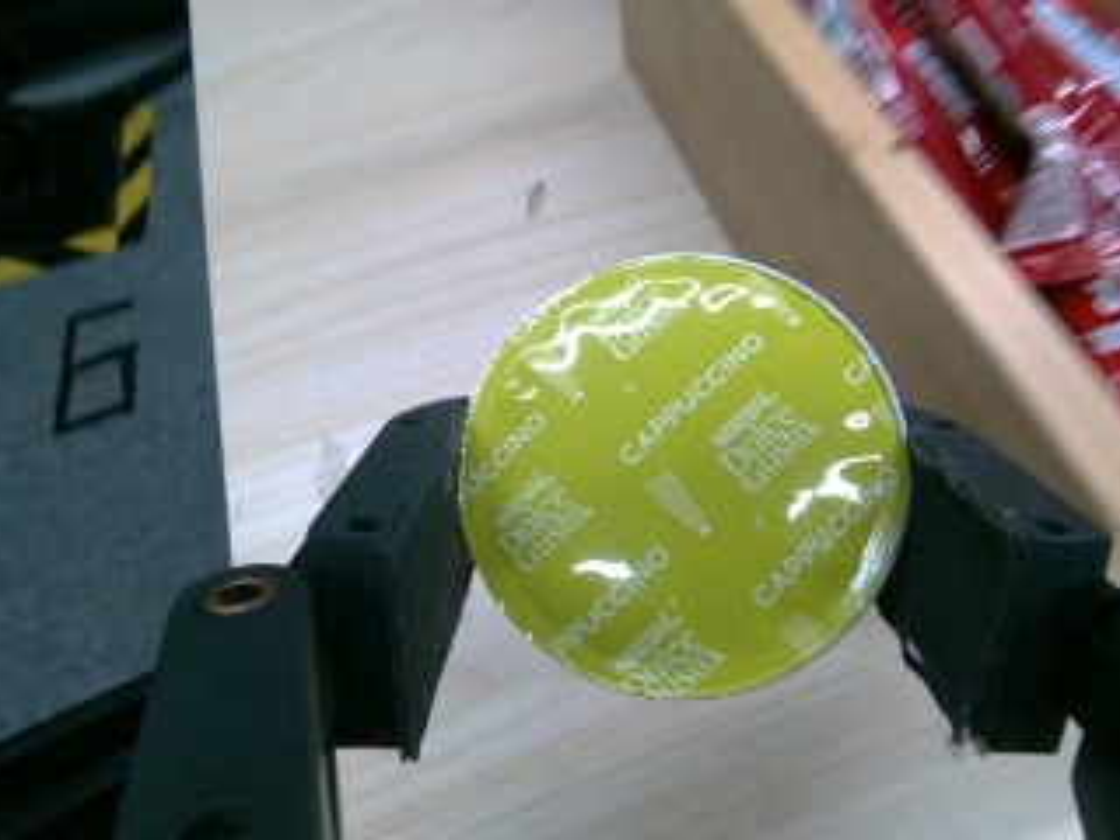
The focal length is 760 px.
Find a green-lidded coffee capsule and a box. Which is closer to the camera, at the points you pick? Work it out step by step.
Green-lidded coffee capsule: pixel (687, 498), depth: about 8.5 cm
Box: pixel (834, 208), depth: about 16.0 cm
Depths: 8.5 < 16.0
Closer: green-lidded coffee capsule
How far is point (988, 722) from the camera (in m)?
0.074
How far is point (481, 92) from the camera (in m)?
0.282
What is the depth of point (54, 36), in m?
1.258
